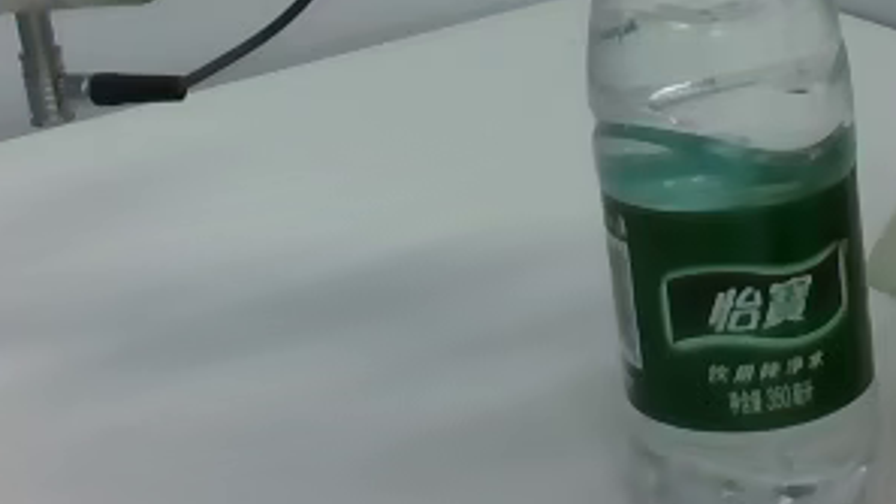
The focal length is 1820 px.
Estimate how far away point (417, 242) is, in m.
0.648
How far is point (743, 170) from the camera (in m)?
0.386
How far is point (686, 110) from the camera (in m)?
0.386
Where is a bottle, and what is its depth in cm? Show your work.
Pixel: (722, 76)
Edges: (595, 156), (851, 133)
Apparent span = √((851 - 595)² + (156 - 133)²) = 257 px
Actual span ≈ 5.6 cm
Depth = focal length × actual span / apparent span = 1820 × 5.6 / 257 = 39.7 cm
